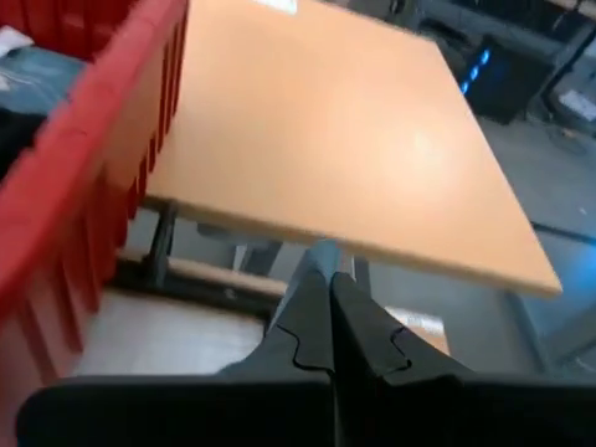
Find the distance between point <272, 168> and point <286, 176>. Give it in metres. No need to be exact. Looks like 0.02 metres.
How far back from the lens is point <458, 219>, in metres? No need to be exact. 0.52 metres, roughly.
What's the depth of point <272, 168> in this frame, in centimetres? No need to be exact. Approximately 47 centimetres.
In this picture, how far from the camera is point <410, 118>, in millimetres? That's 673 millimetres.
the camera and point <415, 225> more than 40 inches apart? nope
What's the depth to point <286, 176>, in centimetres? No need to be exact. About 47 centimetres.
